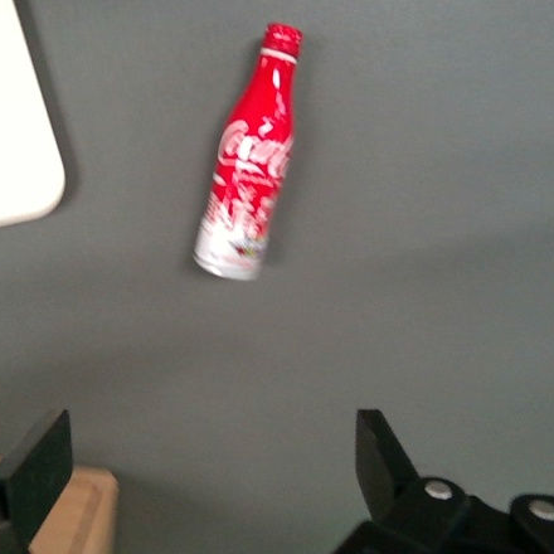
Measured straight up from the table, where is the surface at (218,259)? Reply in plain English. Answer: Its height is 0.049 m.
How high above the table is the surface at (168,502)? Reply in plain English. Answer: It's 0.000 m up.
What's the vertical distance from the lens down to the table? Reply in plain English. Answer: The camera is at 0.402 m.
